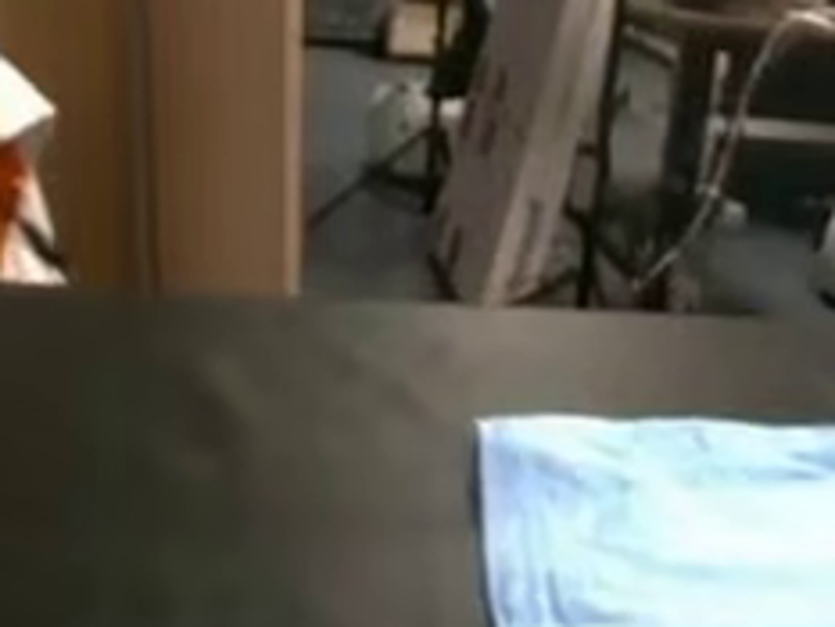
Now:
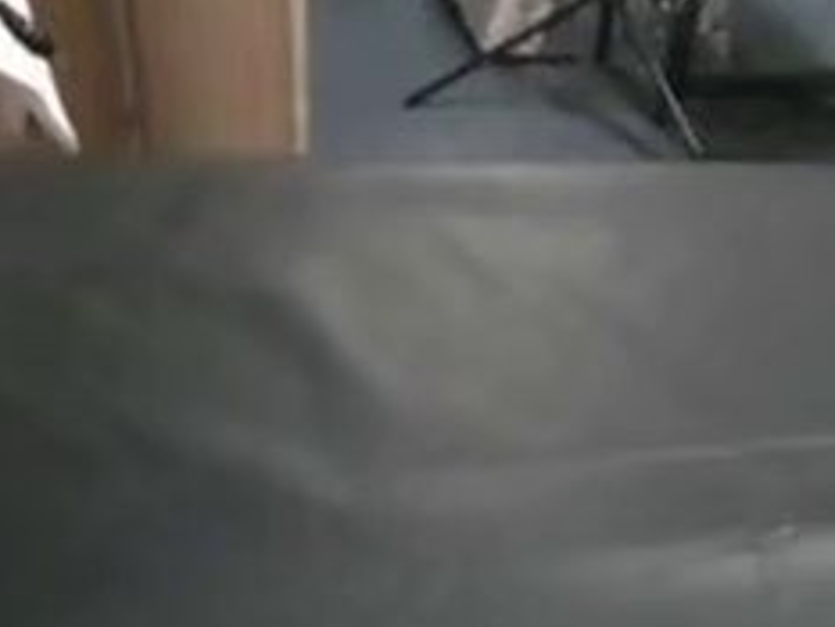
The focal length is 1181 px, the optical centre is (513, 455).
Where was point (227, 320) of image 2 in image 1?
[152, 381]
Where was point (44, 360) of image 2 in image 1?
[13, 397]
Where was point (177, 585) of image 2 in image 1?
[82, 516]
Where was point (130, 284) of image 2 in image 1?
[85, 359]
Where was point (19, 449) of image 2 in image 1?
out of view
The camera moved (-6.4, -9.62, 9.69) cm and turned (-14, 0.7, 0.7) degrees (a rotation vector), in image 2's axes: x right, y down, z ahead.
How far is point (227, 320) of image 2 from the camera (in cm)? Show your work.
Same point in image 1: (152, 381)
Lens distortion: small
With the camera's turn undone = (152, 381) rotated by (14, -0.7, -0.7) degrees = (116, 85)
Parallax in y = 85 - 320 = -235 px
Pixels from centre = 85 - 455 = -370 px
Depth = (focal length * move down - pixels from centre * move ahead) / parallax = (1181 * (-9.62) - (-370) * 9.69) / (-235) = (-11361.22 - (-3585.3)) / (-235) = -7775.92 / (-235) = 33.1 cm
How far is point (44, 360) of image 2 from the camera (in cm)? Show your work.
Same point in image 1: (13, 397)
Lens distortion: small
With the camera's turn undone = (13, 397) rotated by (14, -0.7, -0.7) degrees = (-29, 104)
Parallax in y = 104 - 360 = -256 px
Pixels from centre = 104 - 455 = -351 px
Depth = (focal length * move down - pixels from centre * move ahead) / parallax = (1181 * (-9.62) - (-351) * 9.69) / (-256) = (-11361.22 - (-3401.19)) / (-256) = -7960.03 / (-256) = 31.1 cm
